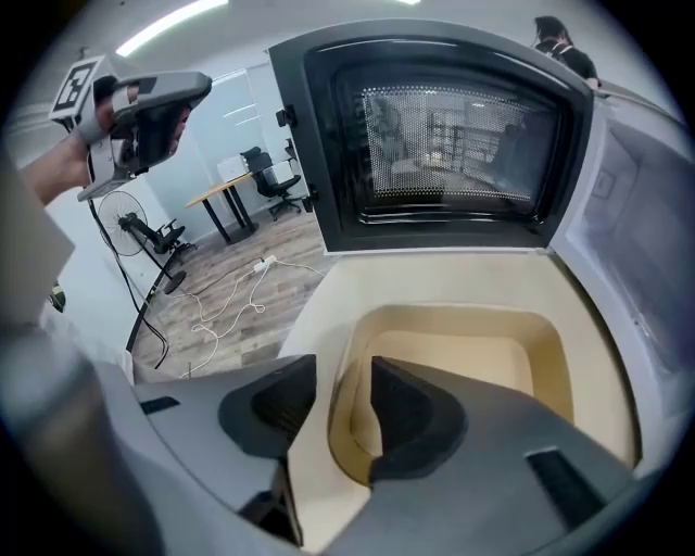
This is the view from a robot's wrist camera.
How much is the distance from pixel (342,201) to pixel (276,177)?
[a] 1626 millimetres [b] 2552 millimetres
b
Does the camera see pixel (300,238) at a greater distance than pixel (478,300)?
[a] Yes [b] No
a
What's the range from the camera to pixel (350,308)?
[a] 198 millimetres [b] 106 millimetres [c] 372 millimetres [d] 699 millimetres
a
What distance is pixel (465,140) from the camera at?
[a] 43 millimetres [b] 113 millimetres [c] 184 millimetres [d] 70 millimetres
b
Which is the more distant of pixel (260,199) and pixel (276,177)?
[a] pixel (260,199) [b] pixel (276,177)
a
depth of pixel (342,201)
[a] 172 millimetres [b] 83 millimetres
a
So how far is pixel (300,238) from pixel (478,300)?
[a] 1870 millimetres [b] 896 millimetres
a
